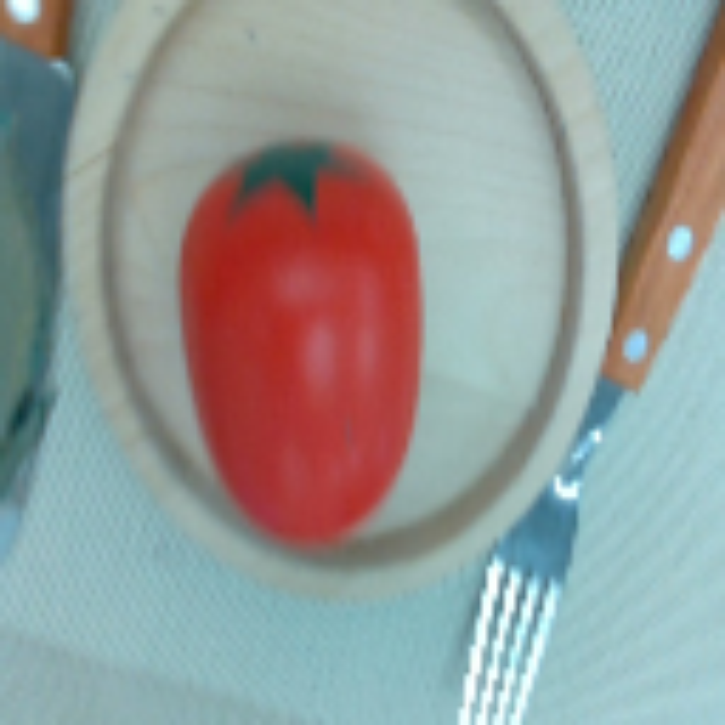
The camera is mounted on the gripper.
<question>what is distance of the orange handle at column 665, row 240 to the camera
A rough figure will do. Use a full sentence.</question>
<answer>The camera sees the orange handle at column 665, row 240 at a depth of 19 cm.</answer>
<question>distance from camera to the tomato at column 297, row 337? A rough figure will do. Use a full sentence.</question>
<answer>The estimated depth of the tomato at column 297, row 337 from the camera is 15 cm.</answer>
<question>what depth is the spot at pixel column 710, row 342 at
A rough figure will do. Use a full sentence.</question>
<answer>The spot at pixel column 710, row 342 lies at roughly 20 cm from the camera.</answer>
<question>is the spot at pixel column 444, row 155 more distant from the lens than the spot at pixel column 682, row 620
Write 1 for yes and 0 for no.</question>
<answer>0</answer>
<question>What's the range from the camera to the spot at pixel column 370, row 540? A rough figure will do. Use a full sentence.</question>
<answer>From the viewpoint of this photo, the spot at pixel column 370, row 540 is 21 cm away.</answer>
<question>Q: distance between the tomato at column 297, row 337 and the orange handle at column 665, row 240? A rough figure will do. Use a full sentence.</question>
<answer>distance from the tomato at column 297, row 337 to the orange handle at column 665, row 240 is roughly 11 cm</answer>
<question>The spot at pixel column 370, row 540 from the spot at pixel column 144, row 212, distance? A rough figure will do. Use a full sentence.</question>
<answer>Taking depth into account, the spot at pixel column 370, row 540 and the spot at pixel column 144, row 212 are 10 cm apart.</answer>
